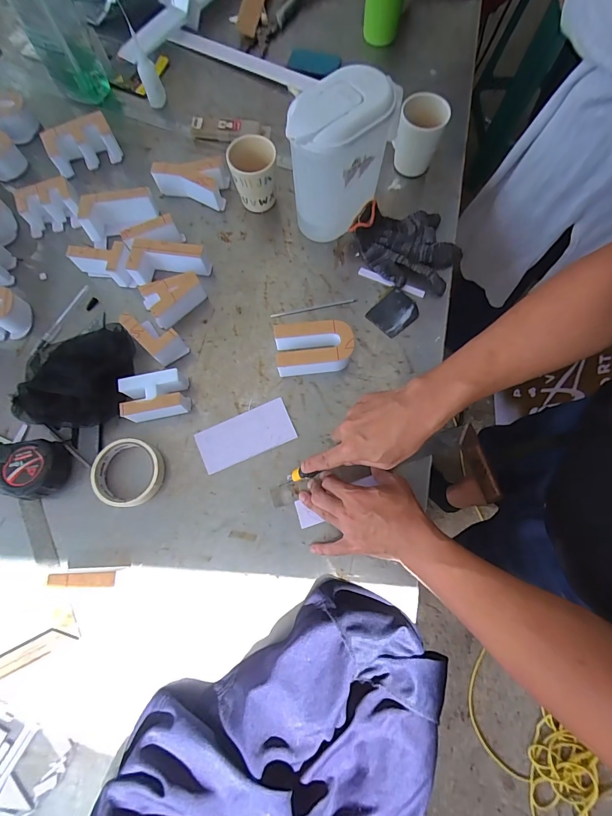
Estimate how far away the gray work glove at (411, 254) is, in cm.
57.9
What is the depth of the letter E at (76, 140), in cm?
65.5
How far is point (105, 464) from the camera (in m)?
0.491
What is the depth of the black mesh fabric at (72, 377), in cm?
53.0
